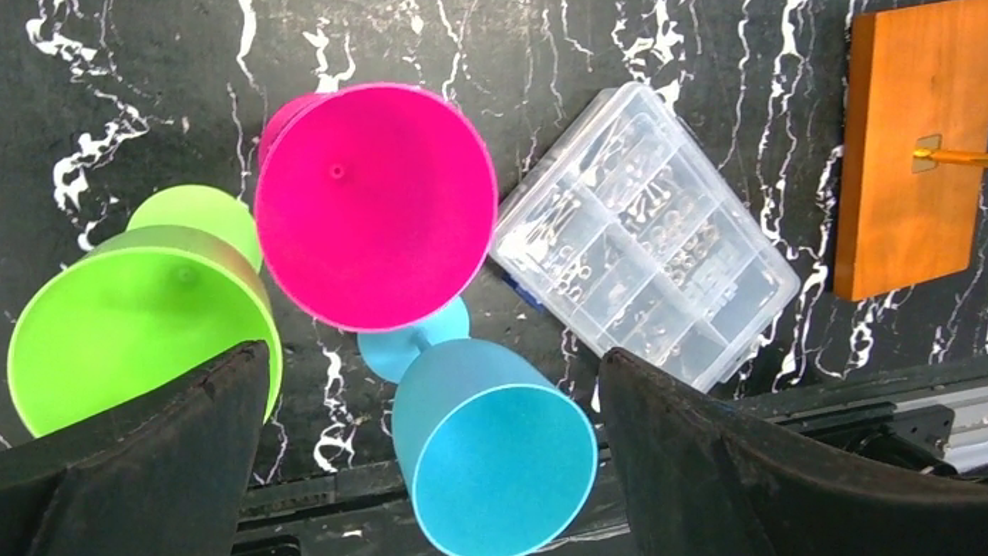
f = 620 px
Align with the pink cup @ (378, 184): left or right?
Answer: Left
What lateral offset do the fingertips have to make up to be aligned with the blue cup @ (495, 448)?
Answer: Right by 2.9 centimeters
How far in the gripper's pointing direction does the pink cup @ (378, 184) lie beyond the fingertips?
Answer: 13.5 centimeters
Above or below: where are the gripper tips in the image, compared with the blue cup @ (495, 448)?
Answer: Above
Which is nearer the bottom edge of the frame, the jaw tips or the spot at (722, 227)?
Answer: The jaw tips
